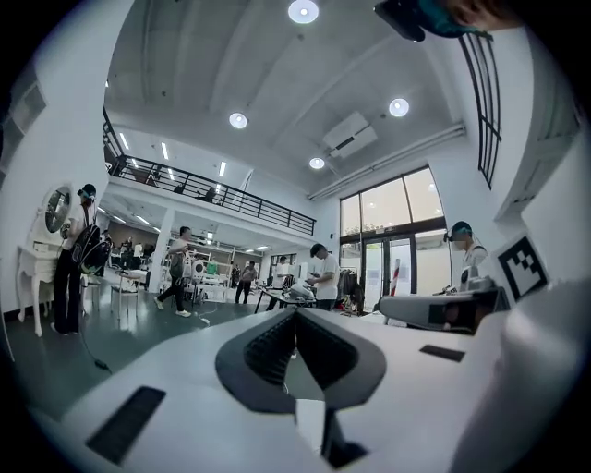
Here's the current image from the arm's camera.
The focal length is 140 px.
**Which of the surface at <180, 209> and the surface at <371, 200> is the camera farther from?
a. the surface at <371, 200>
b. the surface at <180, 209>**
a. the surface at <371, 200>

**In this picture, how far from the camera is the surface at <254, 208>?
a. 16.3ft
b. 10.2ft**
a. 16.3ft

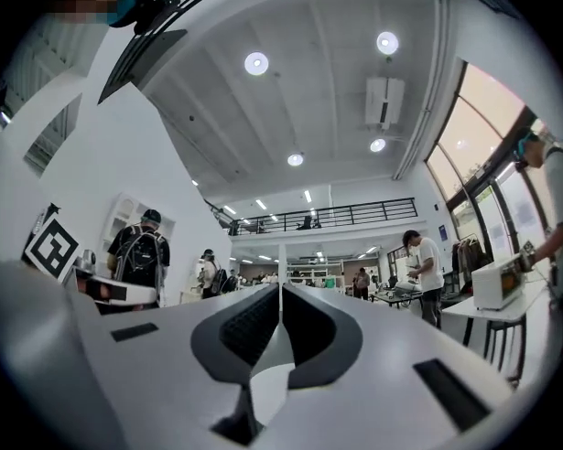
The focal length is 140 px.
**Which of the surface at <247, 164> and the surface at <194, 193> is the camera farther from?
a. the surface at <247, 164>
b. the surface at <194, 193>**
a. the surface at <247, 164>

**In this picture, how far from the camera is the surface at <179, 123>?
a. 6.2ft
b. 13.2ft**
b. 13.2ft

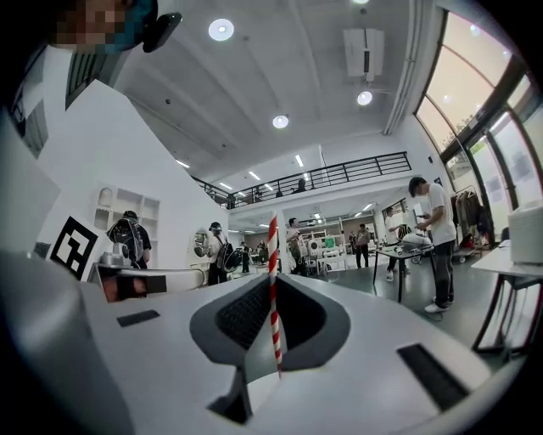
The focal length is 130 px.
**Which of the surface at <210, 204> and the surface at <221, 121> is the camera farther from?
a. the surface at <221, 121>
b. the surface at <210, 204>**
a. the surface at <221, 121>

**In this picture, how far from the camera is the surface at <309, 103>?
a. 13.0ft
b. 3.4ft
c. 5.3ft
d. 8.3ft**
a. 13.0ft

